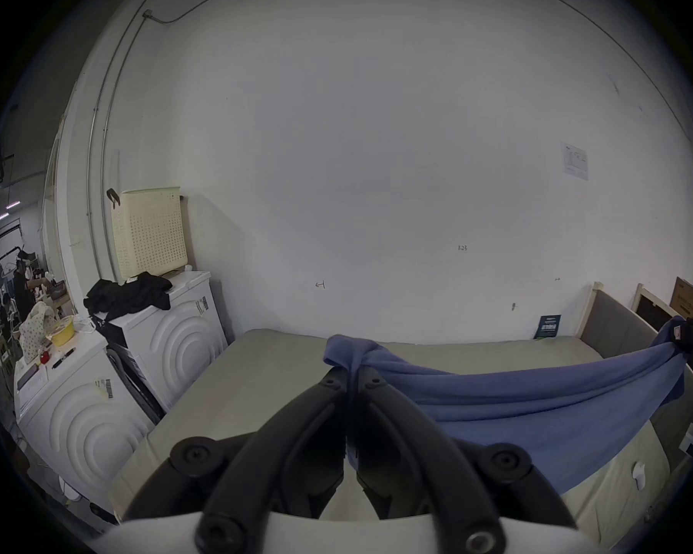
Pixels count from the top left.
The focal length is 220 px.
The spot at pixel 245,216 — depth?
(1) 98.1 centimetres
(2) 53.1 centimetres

(1) 98.1 centimetres

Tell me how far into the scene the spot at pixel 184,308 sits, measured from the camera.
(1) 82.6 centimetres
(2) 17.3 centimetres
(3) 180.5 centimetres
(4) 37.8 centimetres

(1) 82.6 centimetres

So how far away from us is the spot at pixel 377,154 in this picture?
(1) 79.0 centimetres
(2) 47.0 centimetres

(1) 79.0 centimetres

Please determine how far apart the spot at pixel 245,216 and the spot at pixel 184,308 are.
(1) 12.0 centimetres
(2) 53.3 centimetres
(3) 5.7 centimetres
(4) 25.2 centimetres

(2) 53.3 centimetres

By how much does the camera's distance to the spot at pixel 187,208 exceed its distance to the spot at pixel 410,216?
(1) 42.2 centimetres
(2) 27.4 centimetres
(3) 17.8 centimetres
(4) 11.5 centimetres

(3) 17.8 centimetres

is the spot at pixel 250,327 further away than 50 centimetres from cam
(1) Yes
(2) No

(1) Yes

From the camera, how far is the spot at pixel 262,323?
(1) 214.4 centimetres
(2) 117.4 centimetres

(2) 117.4 centimetres

